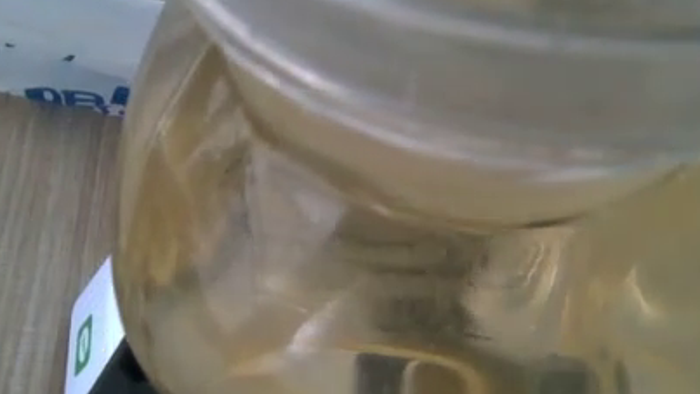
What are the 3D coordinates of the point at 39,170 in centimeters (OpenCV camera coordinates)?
(-13.7, -1.1, 24.7)

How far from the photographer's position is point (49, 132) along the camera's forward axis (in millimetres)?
261

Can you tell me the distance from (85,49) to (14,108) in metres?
0.05

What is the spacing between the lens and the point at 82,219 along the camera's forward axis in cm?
24.5

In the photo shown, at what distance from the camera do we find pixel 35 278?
0.22 m

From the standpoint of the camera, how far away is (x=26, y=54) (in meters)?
0.23

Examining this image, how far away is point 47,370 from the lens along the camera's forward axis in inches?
7.93

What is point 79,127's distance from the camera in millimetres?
271

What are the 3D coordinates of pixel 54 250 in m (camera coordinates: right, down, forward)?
(-0.122, 0.022, 0.230)

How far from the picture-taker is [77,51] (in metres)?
0.24

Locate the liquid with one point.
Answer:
[455,325]

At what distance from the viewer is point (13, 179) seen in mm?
237
